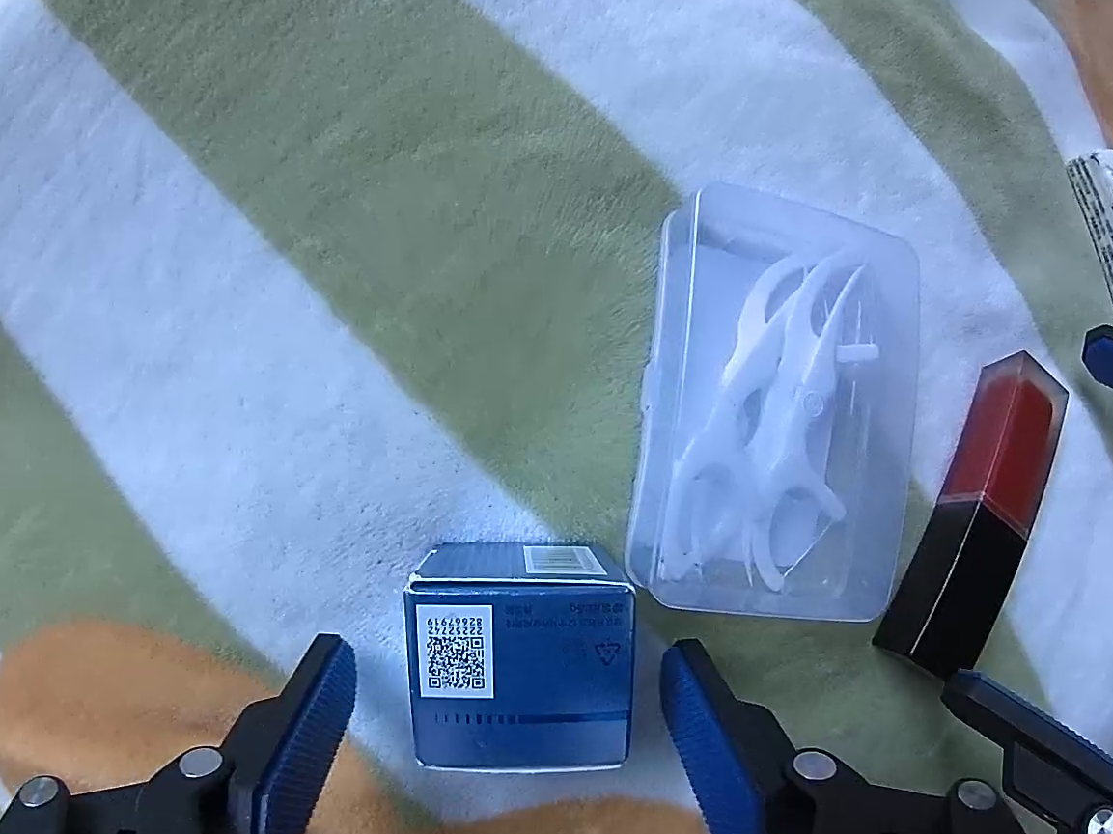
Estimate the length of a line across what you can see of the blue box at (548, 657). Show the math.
Physical size ≈ 3.6 cm
Edge pixels: (406, 657), (633, 657)
Apparent size = 633 - 406 = 227 px
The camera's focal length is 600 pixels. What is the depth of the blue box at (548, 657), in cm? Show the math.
Distance = focal length * physical size / apparent size = 600 * 3.6 / 227 = 9.5 cm
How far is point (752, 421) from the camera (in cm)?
11.4
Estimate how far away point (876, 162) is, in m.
0.109
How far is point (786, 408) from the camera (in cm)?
11.4
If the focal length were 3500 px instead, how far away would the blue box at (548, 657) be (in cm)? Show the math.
Distance = focal length * physical size / apparent size = 3500 * 3.6 / 227 = 55.5 cm
